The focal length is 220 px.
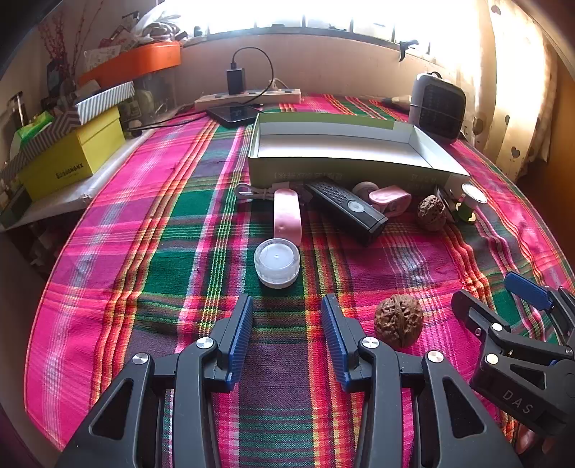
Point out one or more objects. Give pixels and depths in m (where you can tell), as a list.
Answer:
- small clear jar [276, 262]
- black remote [347, 210]: 0.150 m
- open box [341, 169]: 0.179 m
- plaid tabletop [161, 251]: 0.152 m
- power strip [248, 95]: 0.416 m
- pink strap [288, 214]: 0.146 m

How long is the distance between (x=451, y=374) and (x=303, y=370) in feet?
0.24

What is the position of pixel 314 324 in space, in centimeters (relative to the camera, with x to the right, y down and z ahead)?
(1.6, 4.5, 11.9)

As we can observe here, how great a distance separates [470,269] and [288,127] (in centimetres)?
27.9

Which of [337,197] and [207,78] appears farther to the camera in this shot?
[207,78]

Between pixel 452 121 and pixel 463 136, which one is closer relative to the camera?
pixel 452 121

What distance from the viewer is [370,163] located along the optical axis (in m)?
0.17

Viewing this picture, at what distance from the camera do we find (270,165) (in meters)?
0.17

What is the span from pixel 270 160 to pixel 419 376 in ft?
0.56

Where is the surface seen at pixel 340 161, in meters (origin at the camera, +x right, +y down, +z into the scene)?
(0.045, -0.070, 0.173)

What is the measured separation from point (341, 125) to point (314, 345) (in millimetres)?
287

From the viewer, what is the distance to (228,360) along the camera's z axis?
7.1 centimetres

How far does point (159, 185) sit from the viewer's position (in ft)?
0.70

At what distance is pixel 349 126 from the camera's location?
0.28 meters

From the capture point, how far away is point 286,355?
10.8 cm

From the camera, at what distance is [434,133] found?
1.040 ft

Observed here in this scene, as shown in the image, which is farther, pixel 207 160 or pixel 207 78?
pixel 207 78

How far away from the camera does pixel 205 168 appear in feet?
0.76
